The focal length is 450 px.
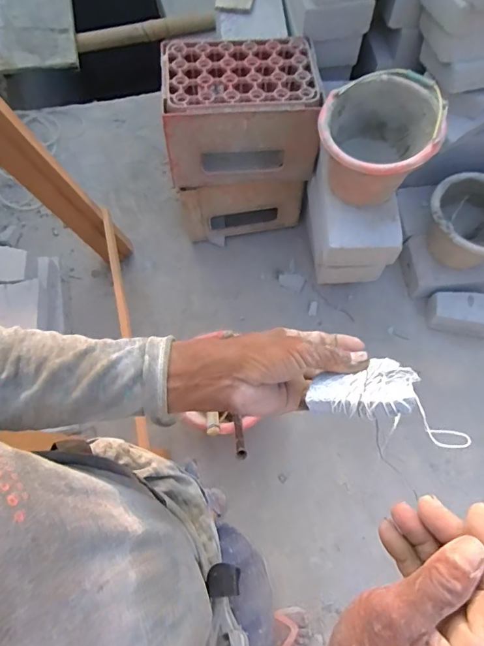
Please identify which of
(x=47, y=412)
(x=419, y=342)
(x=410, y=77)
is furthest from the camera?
(x=419, y=342)

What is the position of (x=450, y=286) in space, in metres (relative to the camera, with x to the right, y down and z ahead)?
(0.731, -0.129, 1.568)

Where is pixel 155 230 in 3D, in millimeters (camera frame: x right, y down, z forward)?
(-322, -343, 1664)

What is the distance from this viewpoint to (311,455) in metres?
1.407

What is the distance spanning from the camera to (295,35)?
1.345 meters

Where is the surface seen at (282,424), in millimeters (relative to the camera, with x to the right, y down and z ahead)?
(128, 323, 1423)

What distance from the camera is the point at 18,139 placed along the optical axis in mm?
1028

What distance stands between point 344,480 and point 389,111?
1073 millimetres

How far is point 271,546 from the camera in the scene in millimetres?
1307

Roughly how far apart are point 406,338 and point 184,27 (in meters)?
1.729

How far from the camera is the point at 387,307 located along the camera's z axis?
1590mm

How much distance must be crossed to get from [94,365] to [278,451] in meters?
1.139

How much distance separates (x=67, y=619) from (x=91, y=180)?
1.828 metres

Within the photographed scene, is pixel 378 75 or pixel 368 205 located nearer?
pixel 378 75

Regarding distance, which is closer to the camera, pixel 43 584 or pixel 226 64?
pixel 43 584

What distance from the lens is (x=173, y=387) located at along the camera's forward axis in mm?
360

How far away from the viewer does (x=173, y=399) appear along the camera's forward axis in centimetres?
36.4

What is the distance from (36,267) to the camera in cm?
139.8

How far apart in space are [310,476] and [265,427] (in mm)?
204

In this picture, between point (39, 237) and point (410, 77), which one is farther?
point (39, 237)

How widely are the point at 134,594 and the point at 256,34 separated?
1544 mm

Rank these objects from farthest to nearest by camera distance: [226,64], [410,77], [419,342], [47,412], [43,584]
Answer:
[419,342] > [226,64] > [410,77] > [47,412] > [43,584]

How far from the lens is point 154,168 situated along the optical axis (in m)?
1.850
